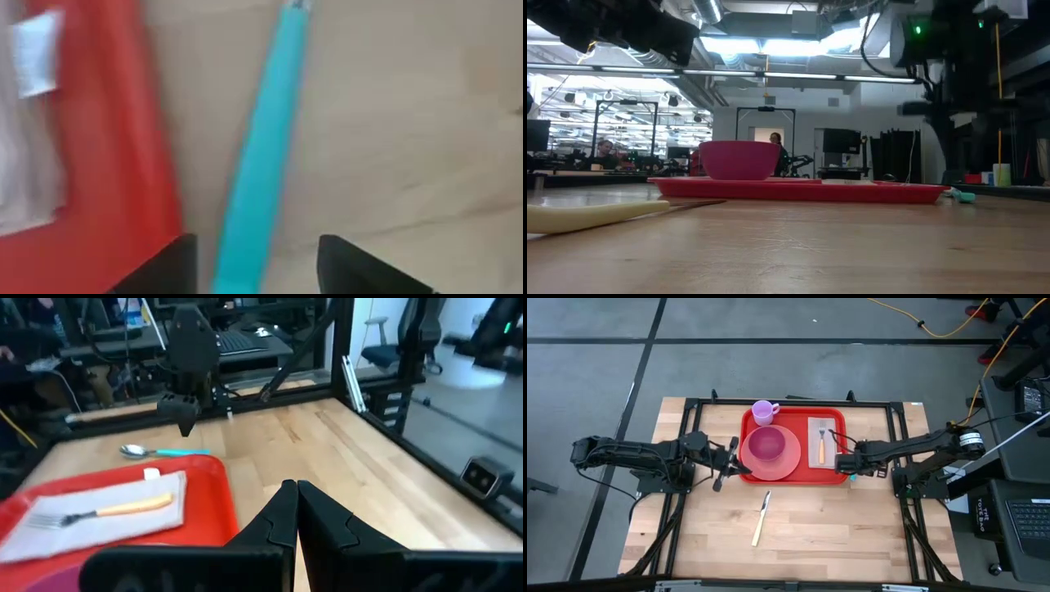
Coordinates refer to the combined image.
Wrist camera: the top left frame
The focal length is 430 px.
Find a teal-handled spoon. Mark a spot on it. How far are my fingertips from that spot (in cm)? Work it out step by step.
Where the fingertips would meet: at (264, 251), depth ≈ 10.9 cm
Teal-handled spoon: at (261, 178), depth ≈ 15.9 cm
Ahead = object depth − fingertip depth = 15.9 − 10.9 = 5.0 cm
Right of the fingertips ≈ 0.4 cm
Down from the fingertips ≈ -1.8 cm
Total distance = √(ahead² + right² + down²) = √(5.0² + 0.4² + (-1.8)²) = 5.3 cm
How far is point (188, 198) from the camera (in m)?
0.167
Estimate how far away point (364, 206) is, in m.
0.167
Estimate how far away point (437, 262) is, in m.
0.168
